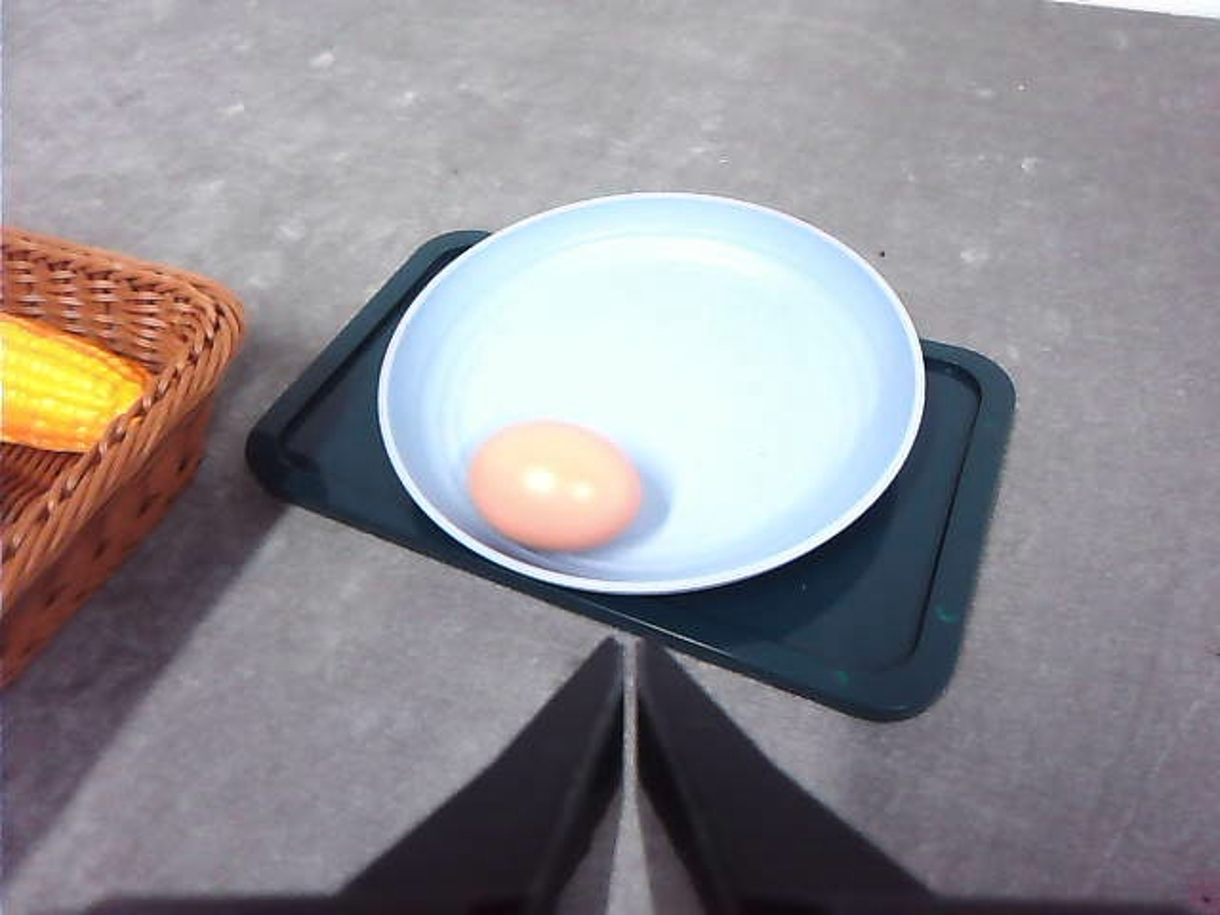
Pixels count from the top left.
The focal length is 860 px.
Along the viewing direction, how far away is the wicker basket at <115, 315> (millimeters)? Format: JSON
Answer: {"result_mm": 326}
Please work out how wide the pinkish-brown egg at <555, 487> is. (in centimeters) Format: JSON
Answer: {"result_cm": 5.6}
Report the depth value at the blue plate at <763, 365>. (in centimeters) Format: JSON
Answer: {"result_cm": 34.6}
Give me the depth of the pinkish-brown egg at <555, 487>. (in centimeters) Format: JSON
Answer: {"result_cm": 27.1}
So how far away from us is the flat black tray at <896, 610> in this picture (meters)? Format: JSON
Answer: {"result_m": 0.280}
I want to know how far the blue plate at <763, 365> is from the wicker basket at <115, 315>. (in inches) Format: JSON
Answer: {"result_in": 9.8}
